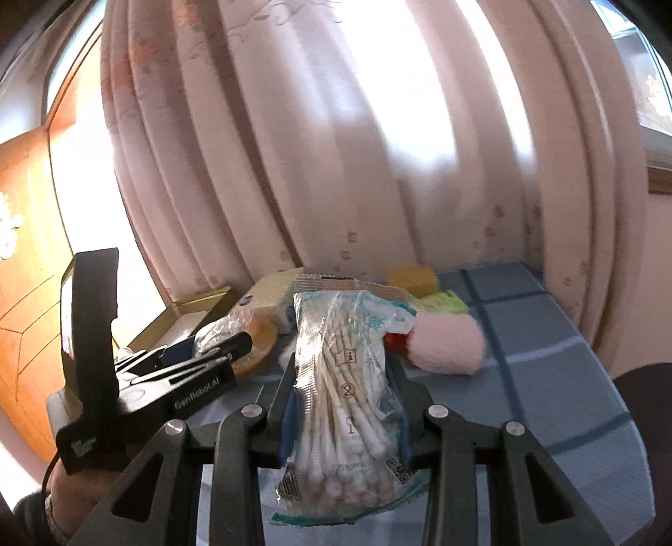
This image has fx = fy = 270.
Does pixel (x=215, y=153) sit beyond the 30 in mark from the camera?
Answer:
No.
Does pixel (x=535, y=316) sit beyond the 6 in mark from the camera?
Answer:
Yes.
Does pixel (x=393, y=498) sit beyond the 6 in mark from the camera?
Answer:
No.
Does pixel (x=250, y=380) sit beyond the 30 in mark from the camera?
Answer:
No.
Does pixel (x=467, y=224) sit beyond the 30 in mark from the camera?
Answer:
No.
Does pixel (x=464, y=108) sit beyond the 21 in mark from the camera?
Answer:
No.
